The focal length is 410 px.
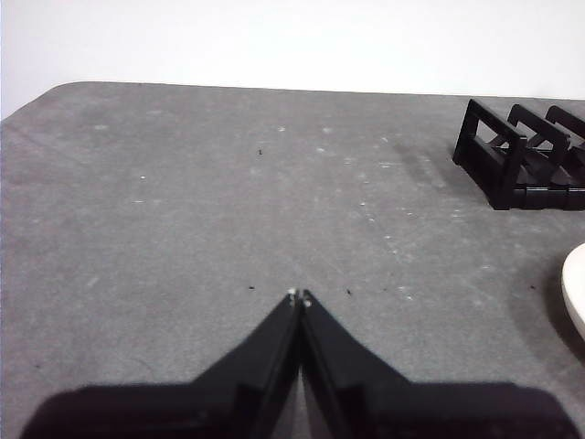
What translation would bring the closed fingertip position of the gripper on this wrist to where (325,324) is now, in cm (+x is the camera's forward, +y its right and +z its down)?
(-2.8, 0.7, -0.1)

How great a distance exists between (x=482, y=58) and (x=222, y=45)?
0.451 meters

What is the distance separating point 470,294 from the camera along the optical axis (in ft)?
1.026

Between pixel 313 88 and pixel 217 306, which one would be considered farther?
pixel 313 88

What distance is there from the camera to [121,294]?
29.1cm

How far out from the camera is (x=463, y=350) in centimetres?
26.8

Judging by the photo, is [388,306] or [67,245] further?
[67,245]

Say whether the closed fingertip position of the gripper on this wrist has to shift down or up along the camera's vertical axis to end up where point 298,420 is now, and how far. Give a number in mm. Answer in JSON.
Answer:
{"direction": "down", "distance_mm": 80}

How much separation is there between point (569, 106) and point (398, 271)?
24.87 inches

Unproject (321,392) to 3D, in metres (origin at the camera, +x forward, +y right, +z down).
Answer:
(0.087, 0.005, 0.036)

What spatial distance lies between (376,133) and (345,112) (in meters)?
0.086

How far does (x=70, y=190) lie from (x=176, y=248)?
14.5 centimetres

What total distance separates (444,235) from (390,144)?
205mm

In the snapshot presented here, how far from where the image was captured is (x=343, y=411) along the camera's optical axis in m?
0.067

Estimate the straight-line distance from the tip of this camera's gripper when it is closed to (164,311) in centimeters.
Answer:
17.7

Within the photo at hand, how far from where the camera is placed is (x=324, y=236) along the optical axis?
36.5 centimetres

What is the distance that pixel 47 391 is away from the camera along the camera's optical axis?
0.227 meters

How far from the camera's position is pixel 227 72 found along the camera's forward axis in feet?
2.331

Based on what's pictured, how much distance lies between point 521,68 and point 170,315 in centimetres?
75.6

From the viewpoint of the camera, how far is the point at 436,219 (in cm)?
40.1

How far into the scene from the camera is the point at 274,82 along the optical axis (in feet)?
2.382

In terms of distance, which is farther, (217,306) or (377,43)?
(377,43)

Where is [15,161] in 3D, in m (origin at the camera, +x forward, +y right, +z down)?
(0.445, -0.304, -0.063)

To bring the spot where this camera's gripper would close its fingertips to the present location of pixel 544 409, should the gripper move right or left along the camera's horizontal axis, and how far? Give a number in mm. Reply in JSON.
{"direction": "right", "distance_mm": 31}

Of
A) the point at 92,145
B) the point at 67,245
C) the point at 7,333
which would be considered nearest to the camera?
the point at 7,333

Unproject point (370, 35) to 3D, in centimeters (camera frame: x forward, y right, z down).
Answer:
(69.7, 11.9, -30.9)

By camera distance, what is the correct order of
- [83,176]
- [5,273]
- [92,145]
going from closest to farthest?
[5,273] < [83,176] < [92,145]
